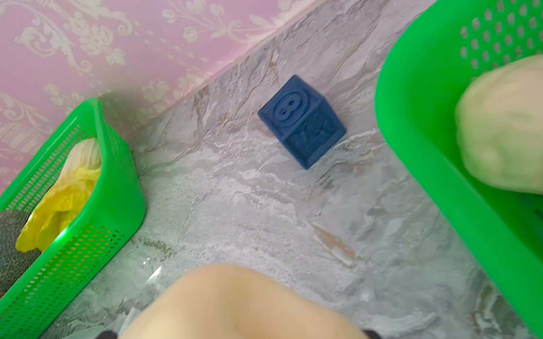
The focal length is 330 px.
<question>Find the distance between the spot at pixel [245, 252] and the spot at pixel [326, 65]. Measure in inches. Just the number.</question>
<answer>8.6</answer>
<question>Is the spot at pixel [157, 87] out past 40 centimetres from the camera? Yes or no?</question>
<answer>Yes.</answer>
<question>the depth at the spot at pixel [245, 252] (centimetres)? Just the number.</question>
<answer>32.9</answer>
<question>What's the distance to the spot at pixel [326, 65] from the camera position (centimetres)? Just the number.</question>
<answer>38.8</answer>
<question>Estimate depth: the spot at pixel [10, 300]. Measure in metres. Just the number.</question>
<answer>0.352</answer>
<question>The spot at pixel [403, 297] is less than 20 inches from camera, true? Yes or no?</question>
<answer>Yes.</answer>
